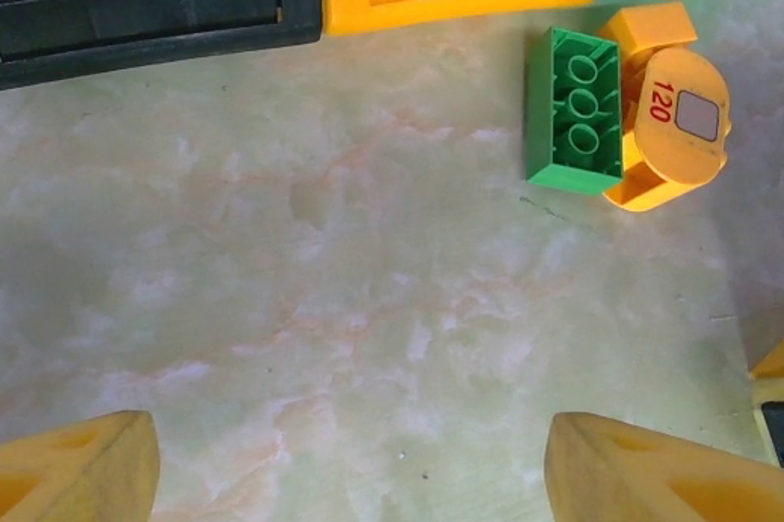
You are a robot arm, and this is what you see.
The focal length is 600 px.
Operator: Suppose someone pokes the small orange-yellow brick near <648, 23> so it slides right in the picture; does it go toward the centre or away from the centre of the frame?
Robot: Away from the centre
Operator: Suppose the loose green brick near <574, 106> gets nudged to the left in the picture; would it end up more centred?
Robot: Yes
